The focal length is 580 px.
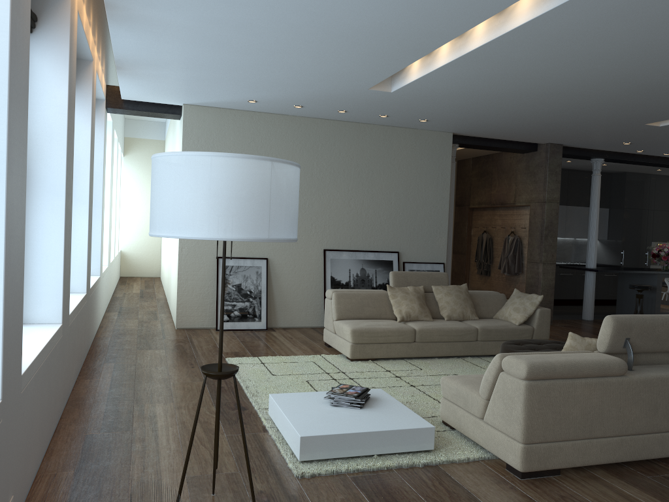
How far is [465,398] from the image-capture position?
13.1 ft

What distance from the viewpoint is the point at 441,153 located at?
8.87 metres

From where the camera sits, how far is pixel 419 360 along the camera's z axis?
6.43 metres

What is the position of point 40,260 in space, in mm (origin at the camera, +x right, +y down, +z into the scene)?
(-2047, 66, 4029)

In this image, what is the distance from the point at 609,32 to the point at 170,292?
746 centimetres

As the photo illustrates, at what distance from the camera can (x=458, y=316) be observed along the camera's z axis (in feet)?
23.0

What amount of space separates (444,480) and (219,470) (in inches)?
51.3

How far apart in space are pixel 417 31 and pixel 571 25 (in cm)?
112

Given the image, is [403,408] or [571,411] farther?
[403,408]

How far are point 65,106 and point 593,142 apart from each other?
796 centimetres

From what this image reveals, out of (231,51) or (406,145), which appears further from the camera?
(406,145)

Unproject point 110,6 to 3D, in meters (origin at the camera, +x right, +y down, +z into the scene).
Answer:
(-1.66, -1.81, 4.29)

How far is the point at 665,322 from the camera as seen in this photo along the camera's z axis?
12.8 feet

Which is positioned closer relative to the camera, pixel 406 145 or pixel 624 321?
pixel 624 321

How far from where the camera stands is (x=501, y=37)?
4576 millimetres

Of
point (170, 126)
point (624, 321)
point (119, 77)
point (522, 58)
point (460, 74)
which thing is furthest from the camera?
point (170, 126)

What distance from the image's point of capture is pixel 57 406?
3984 mm

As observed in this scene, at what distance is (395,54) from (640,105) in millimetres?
3319

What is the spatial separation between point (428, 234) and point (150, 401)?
211 inches

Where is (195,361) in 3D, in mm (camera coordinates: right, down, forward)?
(-1439, 1143, 5978)

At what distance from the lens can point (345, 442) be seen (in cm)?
354

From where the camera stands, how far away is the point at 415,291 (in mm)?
7010

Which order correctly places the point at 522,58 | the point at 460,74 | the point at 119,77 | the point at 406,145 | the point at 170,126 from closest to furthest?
the point at 522,58 < the point at 460,74 < the point at 119,77 < the point at 406,145 < the point at 170,126
